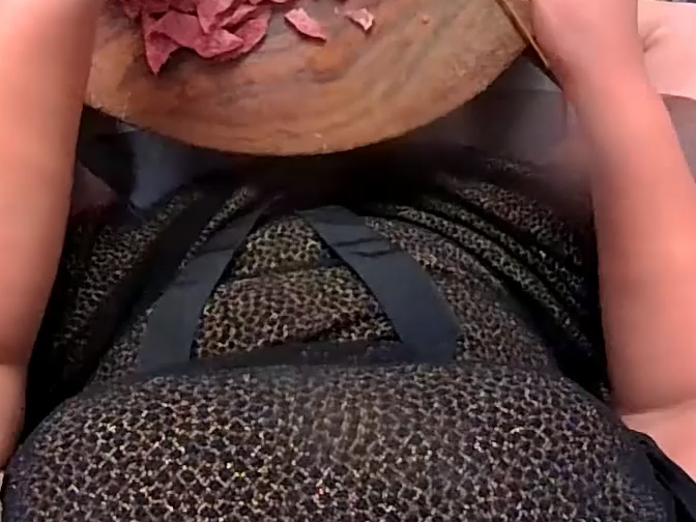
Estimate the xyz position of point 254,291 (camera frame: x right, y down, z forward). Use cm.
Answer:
(-4.8, 1.6, 33.0)

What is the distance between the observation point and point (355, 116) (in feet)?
1.366

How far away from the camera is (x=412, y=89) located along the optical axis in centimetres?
41.8

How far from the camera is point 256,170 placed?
47.9 centimetres

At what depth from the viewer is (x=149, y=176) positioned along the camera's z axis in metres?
0.741

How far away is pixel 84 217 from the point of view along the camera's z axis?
1.151ft

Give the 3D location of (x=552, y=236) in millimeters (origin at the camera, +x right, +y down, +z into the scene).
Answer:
(143, -14, 427)

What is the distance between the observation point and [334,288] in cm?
33.0

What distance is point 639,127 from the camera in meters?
0.309

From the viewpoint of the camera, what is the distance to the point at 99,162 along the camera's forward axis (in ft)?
2.446

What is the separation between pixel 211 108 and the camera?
404 millimetres

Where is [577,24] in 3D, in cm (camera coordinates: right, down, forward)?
(12.8, -12.3, 31.3)
